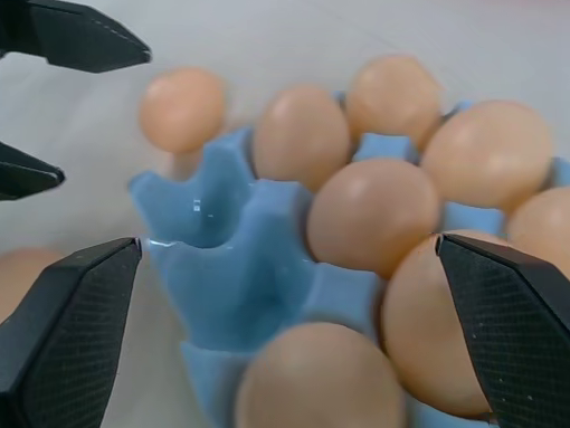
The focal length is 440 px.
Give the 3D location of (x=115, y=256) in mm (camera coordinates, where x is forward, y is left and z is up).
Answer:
(86, 33, -8)

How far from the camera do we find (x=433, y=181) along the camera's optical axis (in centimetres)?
14.8

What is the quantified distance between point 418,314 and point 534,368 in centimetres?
4.0

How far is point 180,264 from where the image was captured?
0.477 ft

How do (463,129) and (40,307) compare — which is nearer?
(40,307)

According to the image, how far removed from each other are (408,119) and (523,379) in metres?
0.121

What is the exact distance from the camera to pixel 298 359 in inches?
3.91

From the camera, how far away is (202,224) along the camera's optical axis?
0.182m

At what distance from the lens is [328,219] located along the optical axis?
0.140 m

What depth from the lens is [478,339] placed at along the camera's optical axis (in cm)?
8.6

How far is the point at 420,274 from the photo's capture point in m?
0.114

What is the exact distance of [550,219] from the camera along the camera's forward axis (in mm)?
118

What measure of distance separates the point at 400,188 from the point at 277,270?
5.1 cm

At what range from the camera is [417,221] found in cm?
13.2

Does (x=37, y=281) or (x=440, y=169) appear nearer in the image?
(x=37, y=281)

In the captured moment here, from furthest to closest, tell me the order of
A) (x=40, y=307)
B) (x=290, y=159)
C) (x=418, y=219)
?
(x=290, y=159) > (x=418, y=219) > (x=40, y=307)

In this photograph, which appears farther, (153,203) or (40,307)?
(153,203)

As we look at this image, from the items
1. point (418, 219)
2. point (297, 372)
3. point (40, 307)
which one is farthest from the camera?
point (418, 219)

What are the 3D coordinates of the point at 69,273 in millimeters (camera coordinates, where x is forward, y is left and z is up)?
(73, 36, -10)

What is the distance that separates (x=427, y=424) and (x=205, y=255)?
0.278 ft

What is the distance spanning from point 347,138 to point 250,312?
0.079 metres

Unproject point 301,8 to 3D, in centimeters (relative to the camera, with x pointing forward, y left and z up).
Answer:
(32.8, -1.2, 15.3)

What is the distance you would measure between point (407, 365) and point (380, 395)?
0.46 inches
